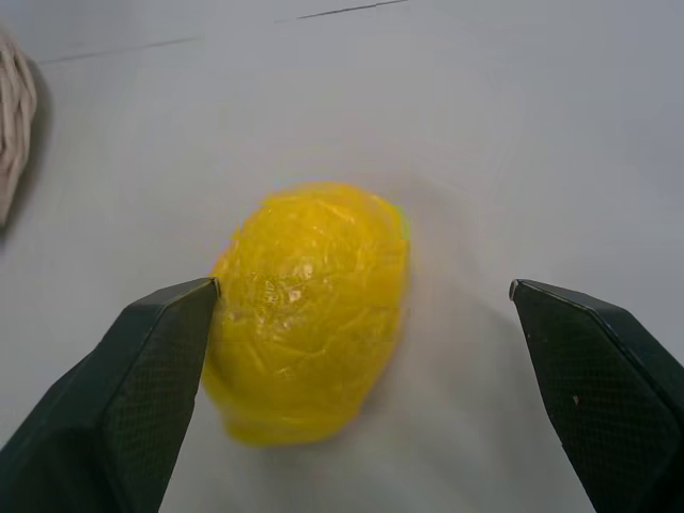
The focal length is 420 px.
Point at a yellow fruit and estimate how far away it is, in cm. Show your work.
Location: (312, 273)
Opposite edges: (296, 441), (317, 184)
Size in the image = √((317 - 296)² + (441 - 184)²) = 258 px
True size ≈ 6.6 cm
Depth = focal length · true size / size in the image = 420 · 6.6 / 258 = 10.7 cm
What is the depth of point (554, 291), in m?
0.09
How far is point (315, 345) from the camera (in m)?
0.10
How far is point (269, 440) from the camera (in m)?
0.10
